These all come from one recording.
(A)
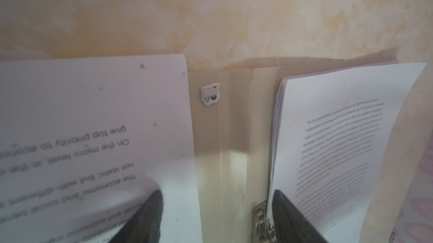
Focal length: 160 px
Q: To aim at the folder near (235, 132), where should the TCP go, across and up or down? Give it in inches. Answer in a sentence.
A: Pointing the fingers straight at the folder near (235, 132) calls for a shift of 0.5 inches to the right and 1.0 inches up.
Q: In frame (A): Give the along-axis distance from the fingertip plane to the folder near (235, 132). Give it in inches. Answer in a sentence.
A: Projected onto the approach axis, the distance from the fingertips to the folder near (235, 132) comes to 1.1 inches.
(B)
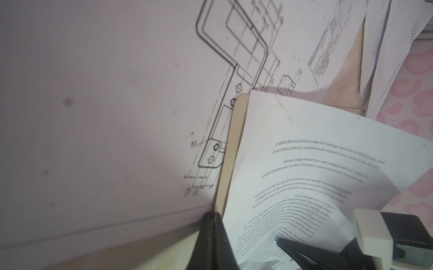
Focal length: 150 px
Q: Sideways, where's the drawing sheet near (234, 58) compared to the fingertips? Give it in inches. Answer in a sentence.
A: The lateral shift required before the jaws line up with the drawing sheet near (234, 58) is 0.4 inches to the right.
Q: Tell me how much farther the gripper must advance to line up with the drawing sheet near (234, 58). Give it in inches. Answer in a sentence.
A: Counting only the direction the gripper points, the drawing sheet near (234, 58) is ahead of the jaw tips by 0.3 inches.
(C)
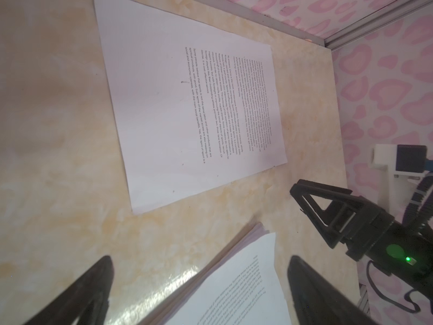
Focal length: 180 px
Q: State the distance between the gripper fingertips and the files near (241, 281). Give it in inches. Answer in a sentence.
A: The files near (241, 281) sits 8.7 inches from the gripper's fingertips.
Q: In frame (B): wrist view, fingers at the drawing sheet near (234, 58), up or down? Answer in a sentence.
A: From the wrist cam's viewpoint, getting the tool on the drawing sheet near (234, 58) means going up.
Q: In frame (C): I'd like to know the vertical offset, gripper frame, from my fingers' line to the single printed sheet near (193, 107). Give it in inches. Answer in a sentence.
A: To line the gripper up with the single printed sheet near (193, 107) in its own frame, it must move 1.6 inches up.
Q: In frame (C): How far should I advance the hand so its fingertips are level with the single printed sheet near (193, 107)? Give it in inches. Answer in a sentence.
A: Measured along the approach axis, the fingertips are short of the single printed sheet near (193, 107) by 7.2 inches.
